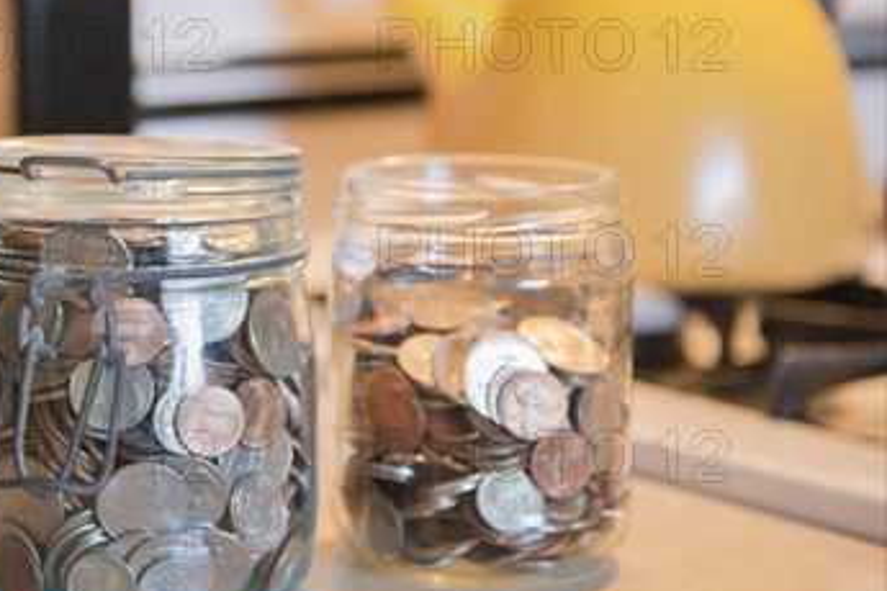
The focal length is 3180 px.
**Question:** need width of the metal clasp on jar
**Answer:** 0.038 m

**Question:** How far does the metal clasp on jar extend at its longest?
**Answer:** 0.068 m

